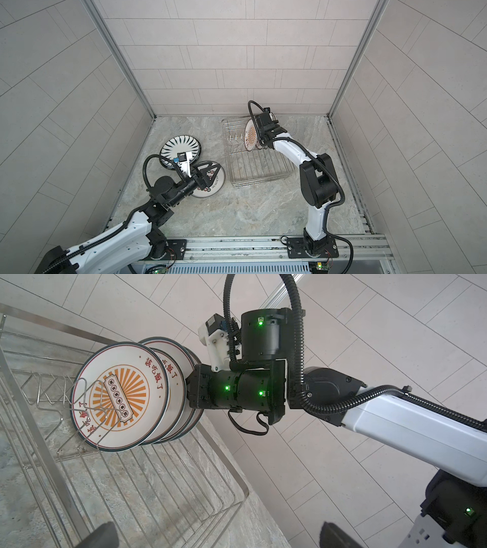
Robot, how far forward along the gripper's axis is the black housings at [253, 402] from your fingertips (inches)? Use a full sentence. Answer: The axial distance from the jaws to the black housings at [253, 402] is 8.4 inches.
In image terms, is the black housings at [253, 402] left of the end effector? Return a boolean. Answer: False
